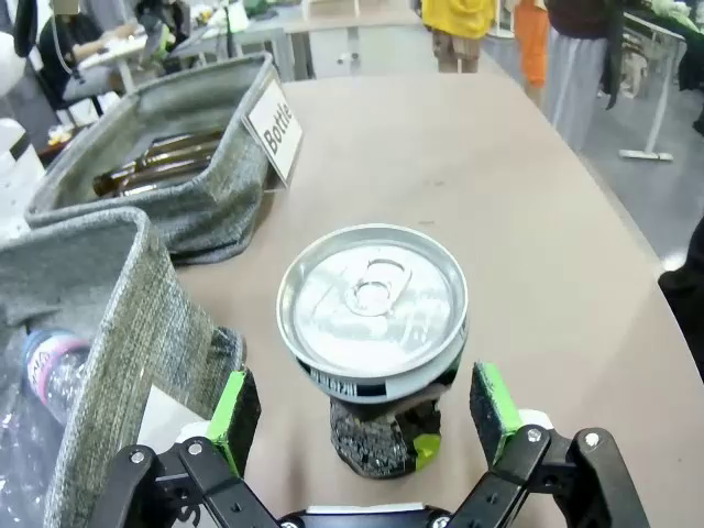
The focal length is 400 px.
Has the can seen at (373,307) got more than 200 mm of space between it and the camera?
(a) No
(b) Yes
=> (a)
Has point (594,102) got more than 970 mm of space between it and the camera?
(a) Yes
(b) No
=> (a)
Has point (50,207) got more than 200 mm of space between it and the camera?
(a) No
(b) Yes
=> (b)
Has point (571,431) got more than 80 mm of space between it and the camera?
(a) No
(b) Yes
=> (b)
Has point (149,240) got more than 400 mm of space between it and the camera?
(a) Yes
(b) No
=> (b)
